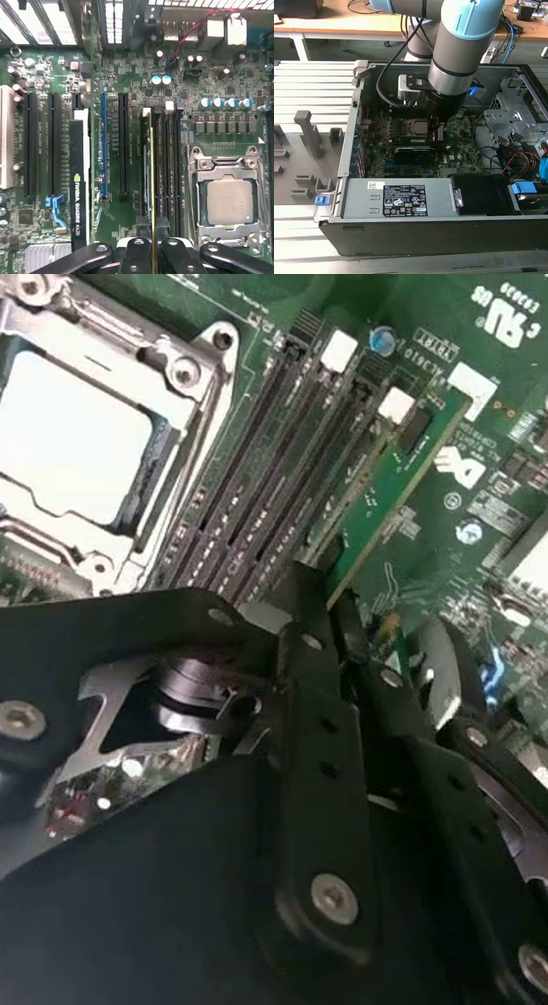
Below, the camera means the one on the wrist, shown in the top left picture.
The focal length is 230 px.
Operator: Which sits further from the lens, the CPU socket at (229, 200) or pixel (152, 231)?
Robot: The CPU socket at (229, 200)
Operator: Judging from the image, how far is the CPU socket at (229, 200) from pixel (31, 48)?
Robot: About 22.9cm
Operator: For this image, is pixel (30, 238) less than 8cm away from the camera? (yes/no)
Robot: No
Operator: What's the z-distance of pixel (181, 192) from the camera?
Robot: About 20.8cm
